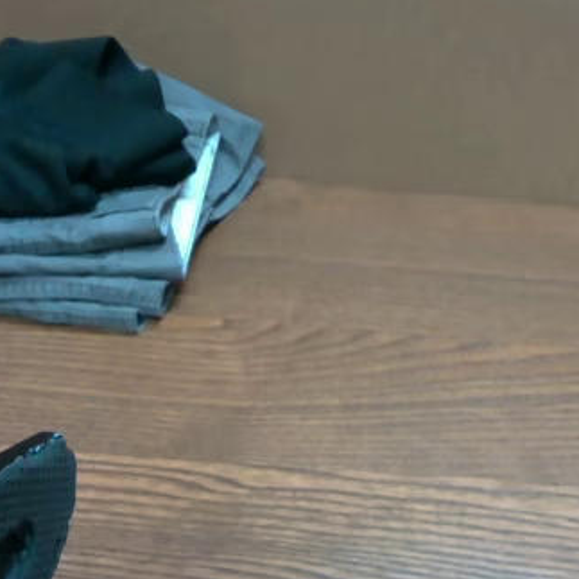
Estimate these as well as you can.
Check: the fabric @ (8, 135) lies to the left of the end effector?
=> yes
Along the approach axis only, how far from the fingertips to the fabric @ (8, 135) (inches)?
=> 12.5 inches
